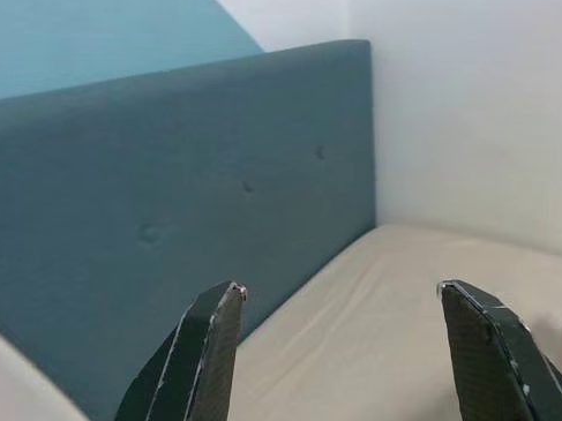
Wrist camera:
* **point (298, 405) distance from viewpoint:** 61.5 cm.
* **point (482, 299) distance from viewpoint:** 9.2 cm.
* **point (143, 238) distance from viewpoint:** 62.5 cm.
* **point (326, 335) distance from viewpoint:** 73.7 cm.
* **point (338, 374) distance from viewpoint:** 66.3 cm.
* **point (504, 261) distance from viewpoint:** 78.4 cm.
